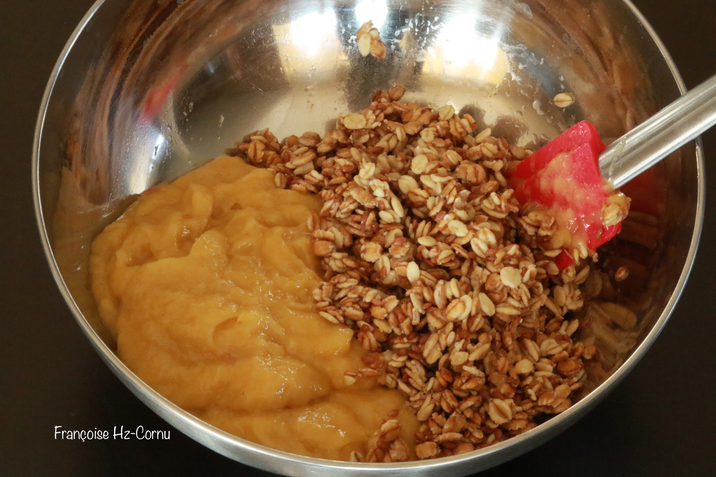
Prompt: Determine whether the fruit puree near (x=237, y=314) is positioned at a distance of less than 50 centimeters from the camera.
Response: yes

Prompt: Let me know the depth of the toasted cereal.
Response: roughly 38.2 centimeters

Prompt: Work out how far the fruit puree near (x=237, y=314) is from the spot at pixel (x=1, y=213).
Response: roughly 13.8 centimeters

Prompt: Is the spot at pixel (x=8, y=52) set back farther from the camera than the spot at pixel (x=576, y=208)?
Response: yes

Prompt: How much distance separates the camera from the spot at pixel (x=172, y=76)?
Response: roughly 41.5 centimeters

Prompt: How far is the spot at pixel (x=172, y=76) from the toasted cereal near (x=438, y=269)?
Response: roughly 14.8 centimeters

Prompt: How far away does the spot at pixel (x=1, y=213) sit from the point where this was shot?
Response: roughly 41.5 centimeters

